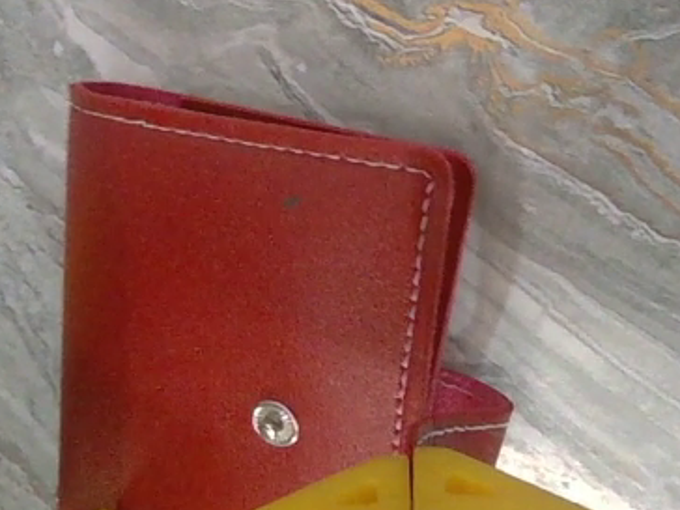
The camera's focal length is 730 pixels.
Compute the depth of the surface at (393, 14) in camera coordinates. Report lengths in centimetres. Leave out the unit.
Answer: 12.5
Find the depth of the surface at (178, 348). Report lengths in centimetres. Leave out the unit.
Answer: 13.0
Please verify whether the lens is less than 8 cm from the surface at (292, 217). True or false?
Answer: false
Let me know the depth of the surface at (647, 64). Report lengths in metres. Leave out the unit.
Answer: 0.113
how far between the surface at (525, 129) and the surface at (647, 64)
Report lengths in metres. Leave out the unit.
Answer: 0.022
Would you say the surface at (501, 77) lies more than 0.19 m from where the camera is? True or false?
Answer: false
